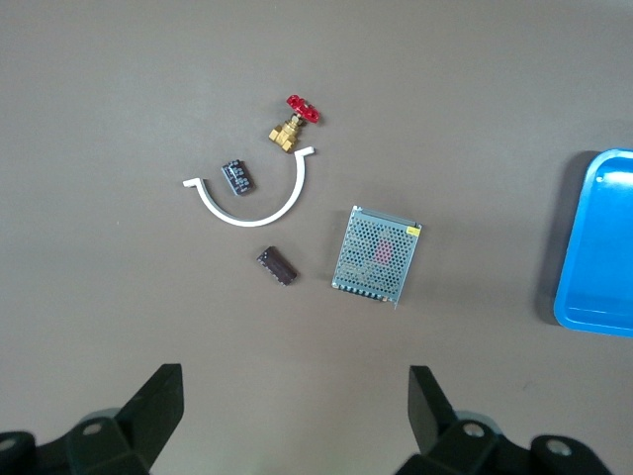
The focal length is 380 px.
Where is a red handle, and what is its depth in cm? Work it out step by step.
Location: (298, 103)
Opposite edges: (288, 97), (318, 119)
Apparent size = √((318 - 288)² + (119 - 97)²) = 37 px
Physical size ≈ 4.9 cm
Depth = focal length · physical size / apparent size = 380 · 4.9 / 37 = 50.3 cm
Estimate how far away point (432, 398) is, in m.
0.124
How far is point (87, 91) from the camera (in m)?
0.572
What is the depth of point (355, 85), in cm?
55.0
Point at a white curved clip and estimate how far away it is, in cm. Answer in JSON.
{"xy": [196, 182], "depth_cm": 56.5}
